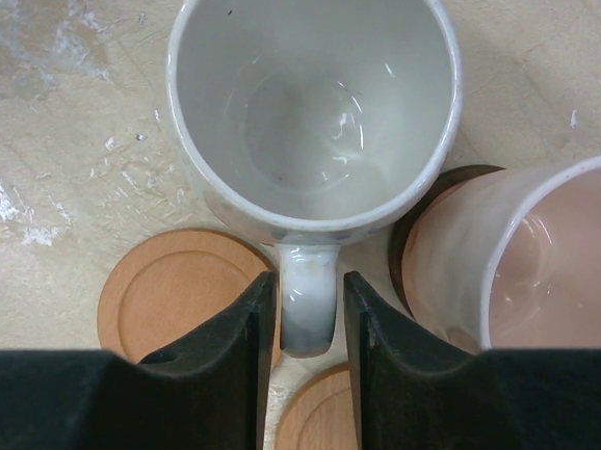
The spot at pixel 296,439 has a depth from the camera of 0.203 metres.
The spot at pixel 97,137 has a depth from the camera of 0.194 metres.
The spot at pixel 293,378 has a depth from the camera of 0.206 metres.
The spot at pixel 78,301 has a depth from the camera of 0.198 metres.
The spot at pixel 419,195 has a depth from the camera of 0.114 metres.
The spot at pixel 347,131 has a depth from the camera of 0.172 metres.
